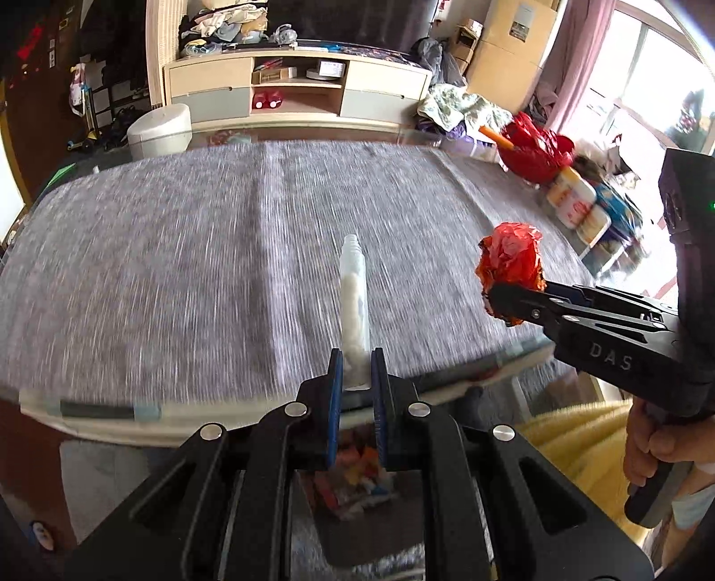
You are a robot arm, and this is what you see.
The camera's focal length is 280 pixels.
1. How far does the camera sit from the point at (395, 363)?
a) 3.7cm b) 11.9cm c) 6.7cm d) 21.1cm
d
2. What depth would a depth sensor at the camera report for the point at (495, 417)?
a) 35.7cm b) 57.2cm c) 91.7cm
b
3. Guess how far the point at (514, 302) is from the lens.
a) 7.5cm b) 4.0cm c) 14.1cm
c
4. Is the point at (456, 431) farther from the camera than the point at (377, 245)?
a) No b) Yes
a
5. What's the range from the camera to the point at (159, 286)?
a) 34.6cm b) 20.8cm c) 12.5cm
b
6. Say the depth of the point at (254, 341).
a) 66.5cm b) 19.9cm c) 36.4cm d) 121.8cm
b
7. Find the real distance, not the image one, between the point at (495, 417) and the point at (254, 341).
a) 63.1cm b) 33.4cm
a
